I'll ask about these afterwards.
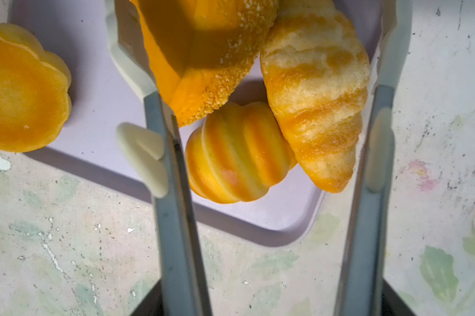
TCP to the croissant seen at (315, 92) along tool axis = 0.093 m
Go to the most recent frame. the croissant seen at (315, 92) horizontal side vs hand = Right
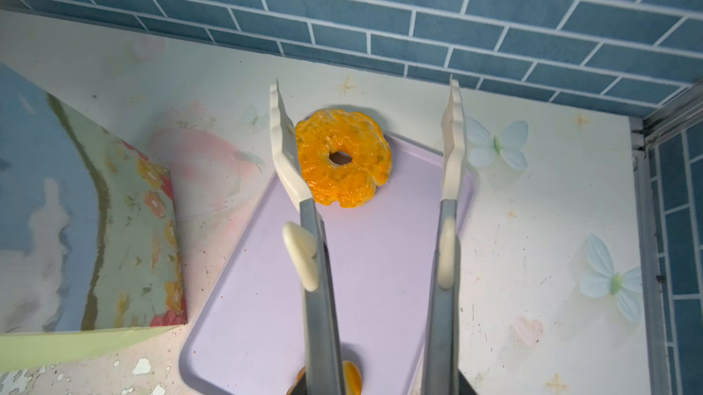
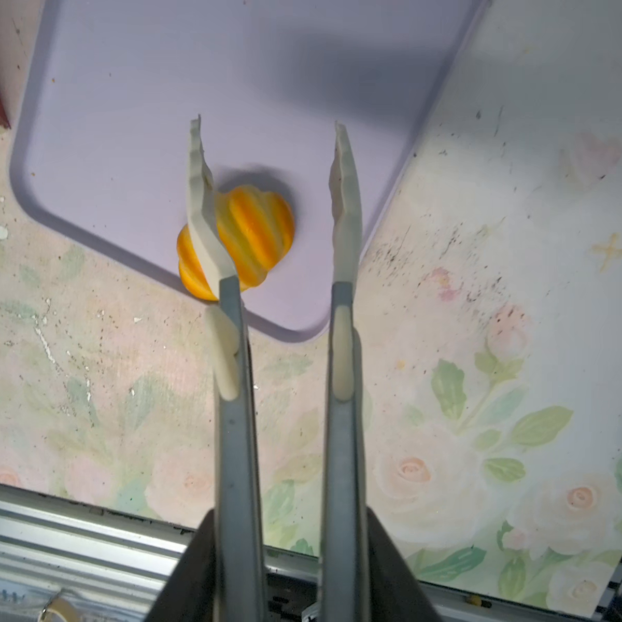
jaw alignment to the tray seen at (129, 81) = 0.109 m left, 0.122 m up
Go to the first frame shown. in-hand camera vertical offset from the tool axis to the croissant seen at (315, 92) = 0.026 m up
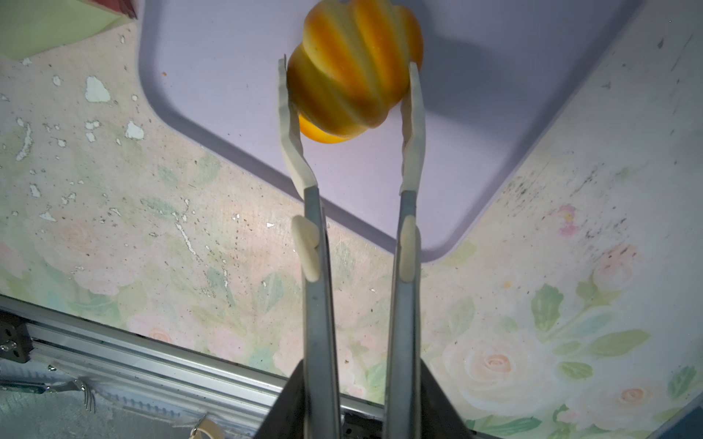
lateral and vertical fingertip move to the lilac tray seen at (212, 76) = 0.104 m left, 0.100 m up
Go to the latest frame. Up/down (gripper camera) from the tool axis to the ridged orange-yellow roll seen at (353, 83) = Up
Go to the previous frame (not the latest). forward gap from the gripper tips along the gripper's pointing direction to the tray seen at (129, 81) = 0.242 m
